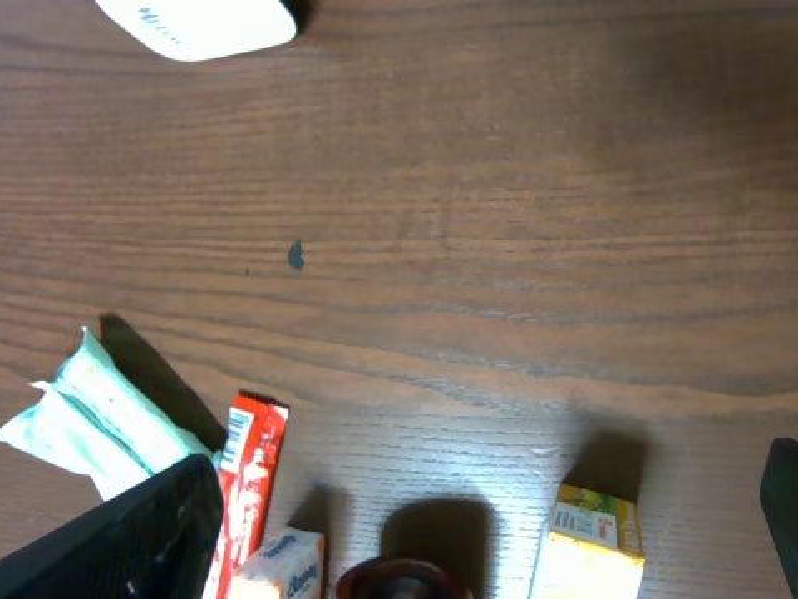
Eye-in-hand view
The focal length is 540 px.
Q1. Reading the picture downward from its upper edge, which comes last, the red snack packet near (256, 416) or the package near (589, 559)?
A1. the package

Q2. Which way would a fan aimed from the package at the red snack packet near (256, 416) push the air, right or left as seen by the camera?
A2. left

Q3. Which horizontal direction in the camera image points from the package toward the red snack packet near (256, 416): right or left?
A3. left

